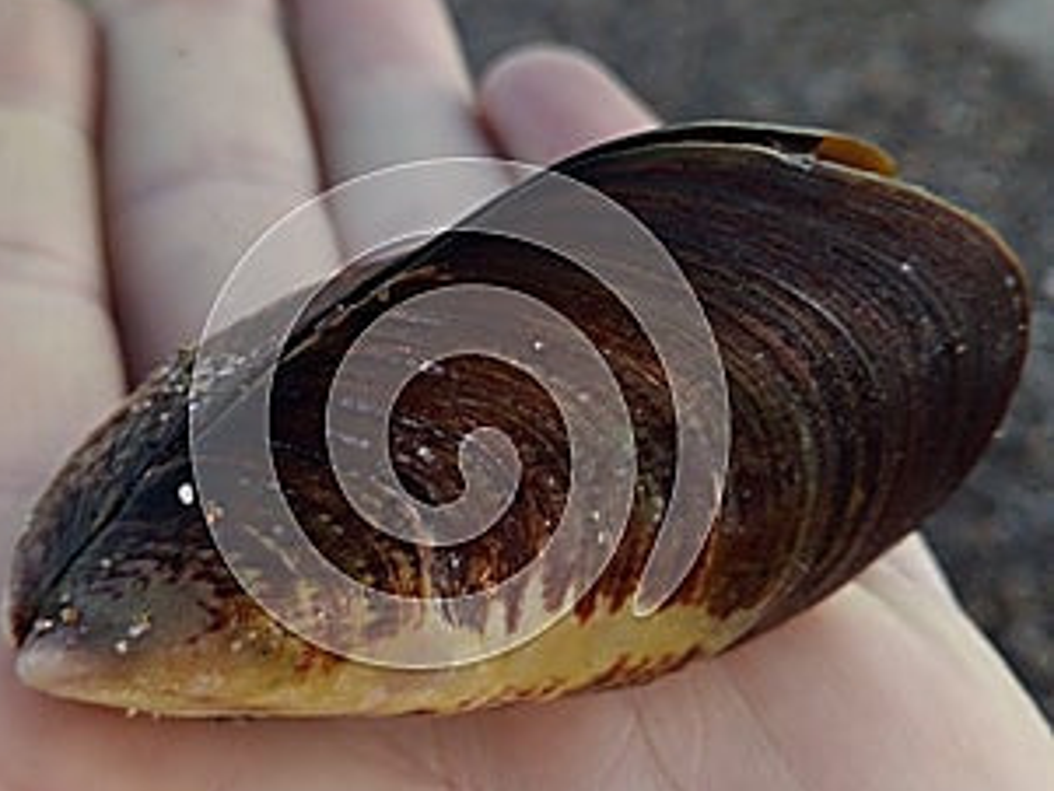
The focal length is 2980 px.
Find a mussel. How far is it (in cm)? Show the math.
Location: (779, 537)
Edge pixels: (15, 635), (1017, 278)
Span in pixels = sqrt((1017 - 15)^2 + (635 - 278)^2) = 1064 px
Physical span ≈ 8.2 cm
Distance from the camera = focal length * physical span / span in pixels = 2980 * 8.2 / 1064 = 23.0 cm
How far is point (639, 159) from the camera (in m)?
0.232
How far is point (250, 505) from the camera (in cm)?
21.9
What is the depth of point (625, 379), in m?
0.231
